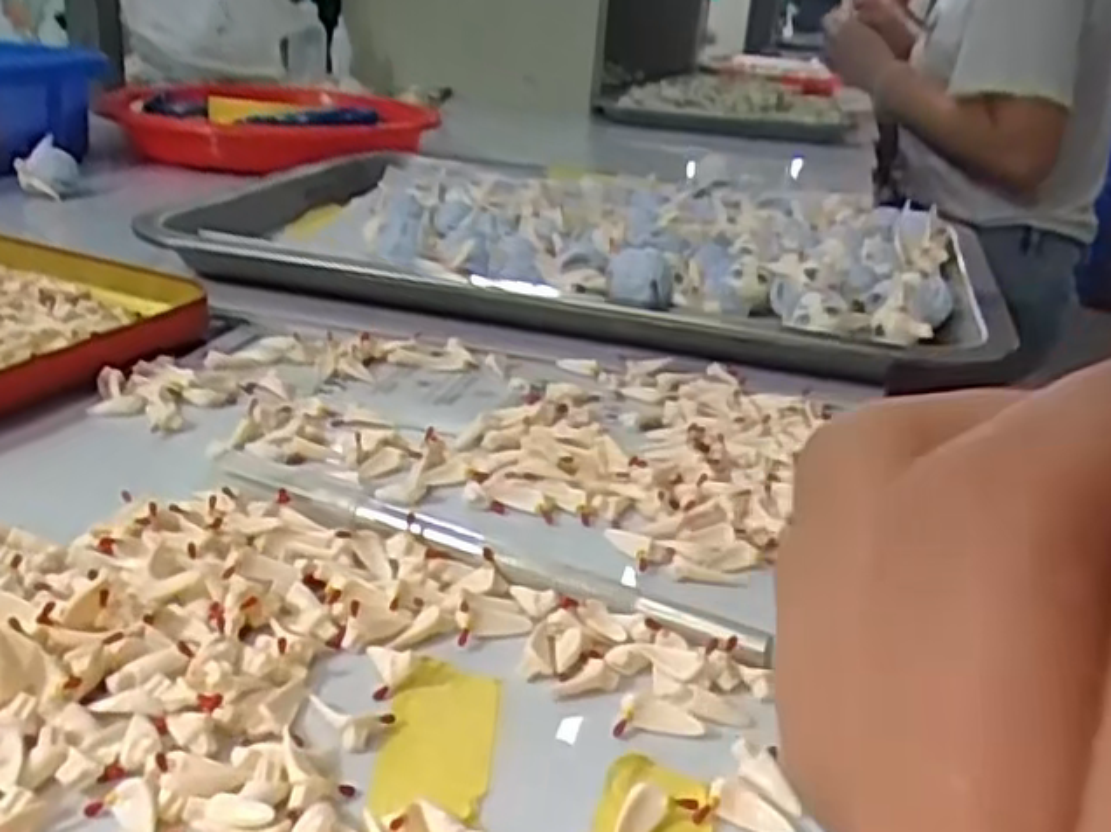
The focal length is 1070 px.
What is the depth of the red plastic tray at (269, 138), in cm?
74.5
